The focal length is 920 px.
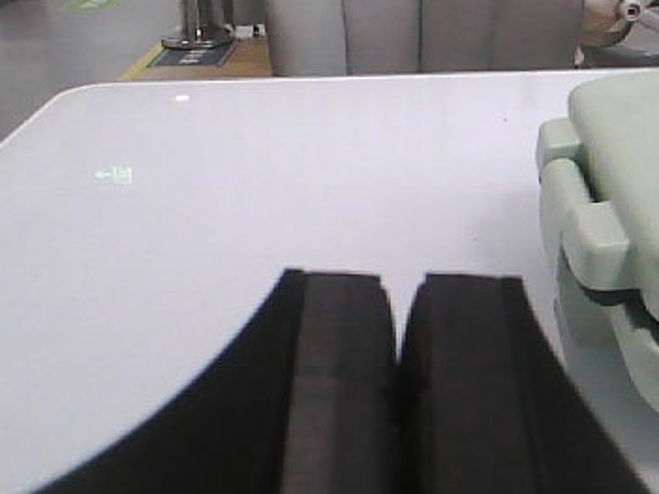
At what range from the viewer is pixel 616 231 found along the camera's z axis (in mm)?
389

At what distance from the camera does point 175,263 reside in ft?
1.927

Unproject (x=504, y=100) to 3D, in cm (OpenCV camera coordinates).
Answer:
(16.2, -13.5, 84.0)

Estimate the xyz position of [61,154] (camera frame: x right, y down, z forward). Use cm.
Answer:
(-21.9, -7.7, 77.3)

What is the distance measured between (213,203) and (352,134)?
0.166m

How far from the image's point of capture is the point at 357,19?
145.1 cm

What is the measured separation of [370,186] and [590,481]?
0.600 meters

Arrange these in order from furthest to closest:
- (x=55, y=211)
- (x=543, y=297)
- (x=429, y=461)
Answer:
(x=55, y=211) → (x=543, y=297) → (x=429, y=461)

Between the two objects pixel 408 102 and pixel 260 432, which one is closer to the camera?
pixel 260 432

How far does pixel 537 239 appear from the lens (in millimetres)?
585

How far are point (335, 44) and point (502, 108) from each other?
67.3cm

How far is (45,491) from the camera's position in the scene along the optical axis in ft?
0.245

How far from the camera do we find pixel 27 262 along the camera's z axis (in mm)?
603

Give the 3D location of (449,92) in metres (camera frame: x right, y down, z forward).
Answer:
(0.115, -0.147, 0.867)

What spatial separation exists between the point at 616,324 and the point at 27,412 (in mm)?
277

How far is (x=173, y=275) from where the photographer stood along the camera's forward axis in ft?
1.886

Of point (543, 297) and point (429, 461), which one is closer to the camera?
point (429, 461)

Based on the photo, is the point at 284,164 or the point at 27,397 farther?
the point at 284,164

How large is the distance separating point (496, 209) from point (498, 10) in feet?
2.790

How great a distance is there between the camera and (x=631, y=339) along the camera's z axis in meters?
0.378

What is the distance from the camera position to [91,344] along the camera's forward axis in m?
0.512

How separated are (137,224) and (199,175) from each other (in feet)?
0.291

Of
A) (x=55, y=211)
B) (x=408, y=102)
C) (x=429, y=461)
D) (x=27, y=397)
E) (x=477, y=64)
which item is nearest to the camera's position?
(x=429, y=461)
